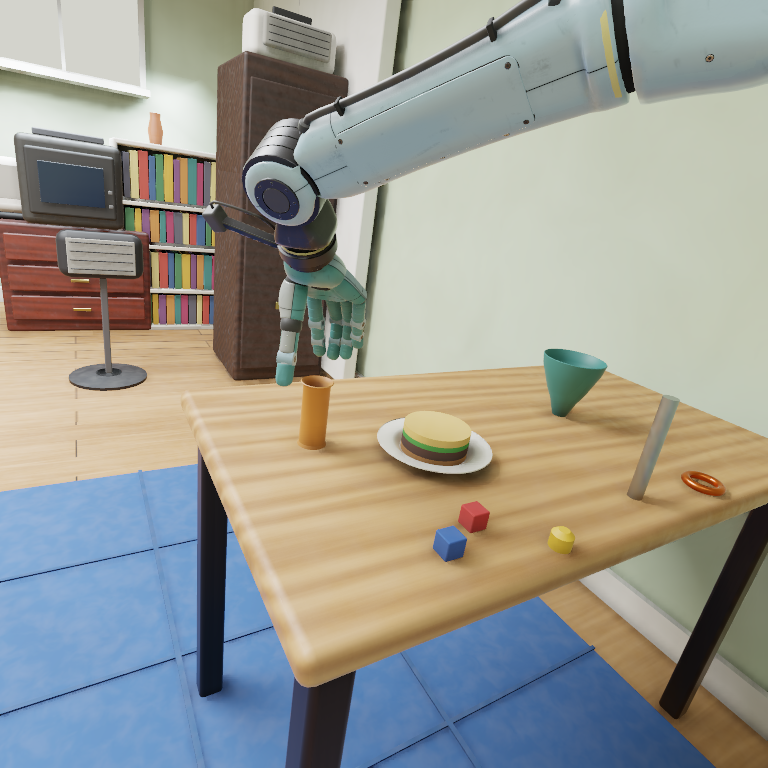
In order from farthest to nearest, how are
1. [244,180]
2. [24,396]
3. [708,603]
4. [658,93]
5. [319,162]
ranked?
[24,396] → [708,603] → [244,180] → [319,162] → [658,93]

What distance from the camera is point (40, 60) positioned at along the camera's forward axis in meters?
3.179

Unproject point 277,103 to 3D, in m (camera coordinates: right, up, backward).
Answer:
(-0.502, 1.322, -2.332)

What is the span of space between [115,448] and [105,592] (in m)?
0.808

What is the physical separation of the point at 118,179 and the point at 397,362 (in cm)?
205.7

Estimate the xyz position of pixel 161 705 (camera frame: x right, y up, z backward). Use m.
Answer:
(-0.473, -0.683, -1.051)

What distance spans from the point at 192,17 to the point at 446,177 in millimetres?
2788

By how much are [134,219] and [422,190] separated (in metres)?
2.025

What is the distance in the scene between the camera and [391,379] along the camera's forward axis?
3.478 feet

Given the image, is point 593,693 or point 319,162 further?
point 593,693

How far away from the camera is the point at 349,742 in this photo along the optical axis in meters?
1.034

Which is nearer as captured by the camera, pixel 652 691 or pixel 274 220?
pixel 274 220

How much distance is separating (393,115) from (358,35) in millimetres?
2486

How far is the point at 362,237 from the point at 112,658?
2.018m

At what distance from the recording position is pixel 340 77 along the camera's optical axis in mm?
2449

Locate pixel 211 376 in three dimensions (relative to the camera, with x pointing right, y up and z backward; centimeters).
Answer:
(-97.6, 4.2, -279.9)

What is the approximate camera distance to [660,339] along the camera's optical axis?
1361 mm

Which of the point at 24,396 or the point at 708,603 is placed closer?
the point at 708,603

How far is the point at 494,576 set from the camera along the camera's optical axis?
0.532 m

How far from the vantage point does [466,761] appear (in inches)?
40.58

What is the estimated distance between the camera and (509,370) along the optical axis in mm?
1239

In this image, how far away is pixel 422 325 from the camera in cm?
232.2

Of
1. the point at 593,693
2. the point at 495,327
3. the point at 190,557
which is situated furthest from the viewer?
the point at 495,327
